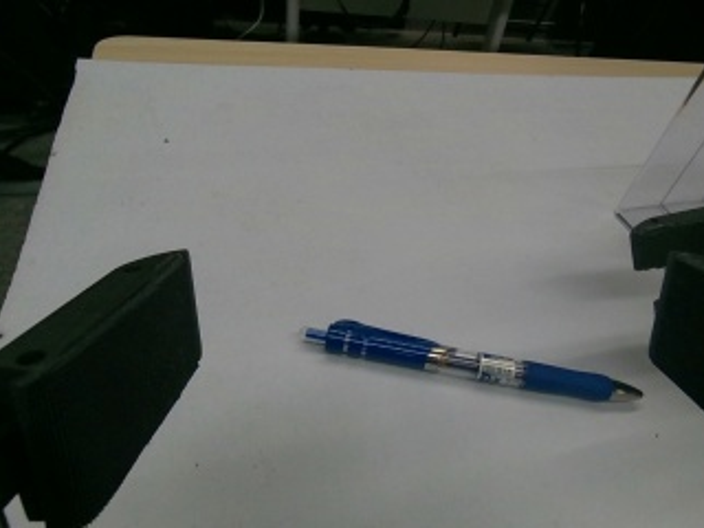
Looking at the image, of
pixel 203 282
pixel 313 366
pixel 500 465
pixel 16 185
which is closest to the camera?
pixel 500 465

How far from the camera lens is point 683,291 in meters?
0.08

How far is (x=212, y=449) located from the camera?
177 mm

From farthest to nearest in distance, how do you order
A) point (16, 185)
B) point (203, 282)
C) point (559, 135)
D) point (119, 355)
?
1. point (16, 185)
2. point (559, 135)
3. point (203, 282)
4. point (119, 355)

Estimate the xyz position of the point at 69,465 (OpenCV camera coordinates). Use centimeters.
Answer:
(-3.6, 2.6, 6.4)

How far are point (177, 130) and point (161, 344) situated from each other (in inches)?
10.41

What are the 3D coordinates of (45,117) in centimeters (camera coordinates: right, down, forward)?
(-83.9, -40.3, 138.5)

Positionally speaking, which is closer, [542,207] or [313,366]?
[313,366]

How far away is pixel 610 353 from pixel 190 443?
0.19 metres

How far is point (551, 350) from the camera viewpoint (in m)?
0.22

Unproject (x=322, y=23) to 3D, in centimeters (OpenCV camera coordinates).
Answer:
(-12.1, -101.6, 202.5)

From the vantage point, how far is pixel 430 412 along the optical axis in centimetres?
19.5

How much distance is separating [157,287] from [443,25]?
2.30 meters

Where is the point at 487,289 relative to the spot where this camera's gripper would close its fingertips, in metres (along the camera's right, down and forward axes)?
(0.052, 0.006, 0.134)

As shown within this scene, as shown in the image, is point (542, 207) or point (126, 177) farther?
point (542, 207)

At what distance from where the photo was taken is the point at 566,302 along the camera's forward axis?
0.803 feet

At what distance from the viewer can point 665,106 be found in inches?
17.19

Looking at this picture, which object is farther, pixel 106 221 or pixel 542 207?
pixel 542 207

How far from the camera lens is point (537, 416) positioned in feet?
0.65

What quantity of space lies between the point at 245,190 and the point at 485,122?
0.20m

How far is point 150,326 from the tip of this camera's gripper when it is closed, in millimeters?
61

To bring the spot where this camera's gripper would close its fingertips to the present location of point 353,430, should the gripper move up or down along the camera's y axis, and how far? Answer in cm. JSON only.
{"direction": "down", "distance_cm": 5.7}

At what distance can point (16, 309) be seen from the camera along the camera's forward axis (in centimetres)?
21.1

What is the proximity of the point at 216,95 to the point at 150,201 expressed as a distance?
124mm

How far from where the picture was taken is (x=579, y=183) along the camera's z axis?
326 mm

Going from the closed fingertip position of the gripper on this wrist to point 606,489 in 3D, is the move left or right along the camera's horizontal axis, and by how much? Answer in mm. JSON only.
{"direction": "right", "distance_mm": 80}

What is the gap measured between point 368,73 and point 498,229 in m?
0.20
